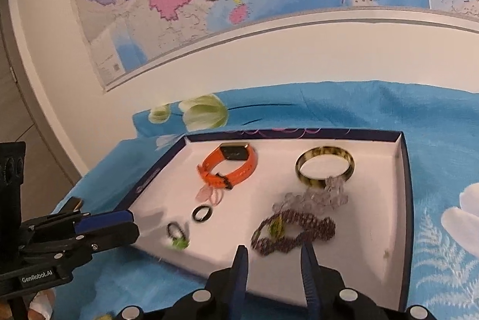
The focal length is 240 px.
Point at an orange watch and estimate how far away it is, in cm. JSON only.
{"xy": [238, 152], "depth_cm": 28.1}
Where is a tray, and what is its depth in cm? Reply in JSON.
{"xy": [371, 247], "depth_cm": 16.5}
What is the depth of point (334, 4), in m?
0.231
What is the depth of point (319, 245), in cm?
17.8
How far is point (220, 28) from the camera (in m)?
0.311
